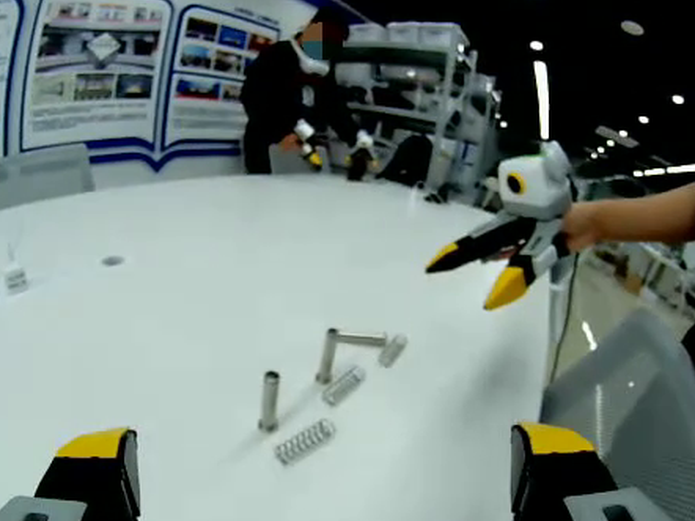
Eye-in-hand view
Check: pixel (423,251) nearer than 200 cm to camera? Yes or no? yes
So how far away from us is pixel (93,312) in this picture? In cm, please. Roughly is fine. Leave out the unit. 31
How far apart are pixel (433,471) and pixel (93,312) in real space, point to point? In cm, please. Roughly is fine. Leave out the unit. 40
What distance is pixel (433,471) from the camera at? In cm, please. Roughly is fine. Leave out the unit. 23
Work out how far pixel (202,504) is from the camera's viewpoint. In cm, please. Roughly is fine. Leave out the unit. 16
